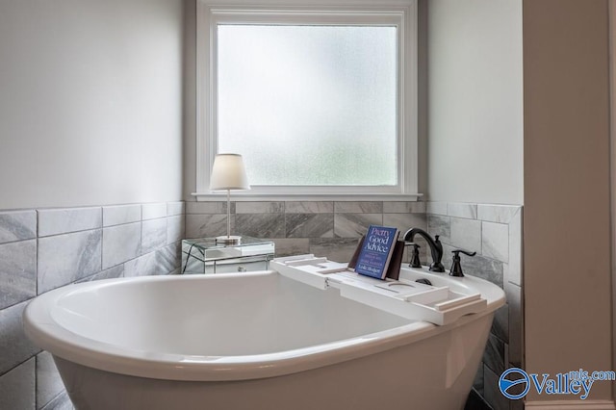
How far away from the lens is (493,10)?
1517 millimetres

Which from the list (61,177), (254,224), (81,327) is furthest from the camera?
(254,224)

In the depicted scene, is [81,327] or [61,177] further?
[61,177]

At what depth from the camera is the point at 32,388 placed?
95 centimetres

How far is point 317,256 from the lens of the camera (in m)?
2.30

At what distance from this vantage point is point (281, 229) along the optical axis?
2307 millimetres

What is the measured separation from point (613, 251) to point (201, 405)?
151 centimetres

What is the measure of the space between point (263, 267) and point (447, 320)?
1195 mm

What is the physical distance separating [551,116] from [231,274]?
4.68 feet

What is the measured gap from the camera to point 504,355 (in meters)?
1.36

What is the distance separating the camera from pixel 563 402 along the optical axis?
1.27 meters

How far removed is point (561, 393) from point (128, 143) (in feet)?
6.74

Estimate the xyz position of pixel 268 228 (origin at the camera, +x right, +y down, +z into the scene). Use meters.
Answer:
(-0.27, 0.16, 2.30)

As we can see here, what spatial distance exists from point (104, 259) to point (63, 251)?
0.26 meters

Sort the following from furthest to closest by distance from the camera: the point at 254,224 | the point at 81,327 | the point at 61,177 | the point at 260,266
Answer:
the point at 254,224, the point at 260,266, the point at 61,177, the point at 81,327

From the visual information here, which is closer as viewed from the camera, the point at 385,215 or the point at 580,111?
the point at 580,111

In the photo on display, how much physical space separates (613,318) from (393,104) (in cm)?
169

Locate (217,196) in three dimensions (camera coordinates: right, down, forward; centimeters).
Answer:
(-61, -6, 230)

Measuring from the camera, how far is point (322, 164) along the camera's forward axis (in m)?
2.39

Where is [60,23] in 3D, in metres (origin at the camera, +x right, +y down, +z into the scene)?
(-0.82, -0.60, 1.13)

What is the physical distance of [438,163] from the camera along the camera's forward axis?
2176mm

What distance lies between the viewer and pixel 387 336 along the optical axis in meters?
0.80

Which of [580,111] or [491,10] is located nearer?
[580,111]
